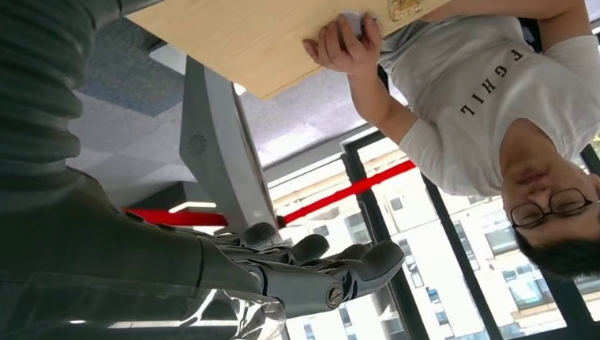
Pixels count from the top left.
**Question:** Looking at this photo, would you say the surface at column 371, row 150 is nearer to the camera than the surface at column 333, row 43?
**Answer:** no

**Question:** Depth-wise, the surface at column 356, row 127 or the surface at column 455, row 80: which comes first?
**Answer:** surface at column 455, row 80

**Question:** Tell me how far into the scene the surface at column 144, row 161 sits, measured from the camera. Use feet. Just the number.
**Answer:** 8.5

**Question:** Checking: how far is the surface at column 415, row 274 from the surface at column 356, row 127? Use feet. Just the number.
**Answer:** 5.2

**Question:** Any idea how far the surface at column 333, row 43 is from the surface at column 144, row 161? Use feet. Just the number.
**Answer:** 7.9

**Question:** How much distance separates the camera from the surface at column 415, row 274? Use feet. Just the number.
**Answer:** 11.1

**Question:** How far away does the surface at column 557, row 290 sit from the point where this was shot? Use feet. Just the number.
**Answer:** 9.3

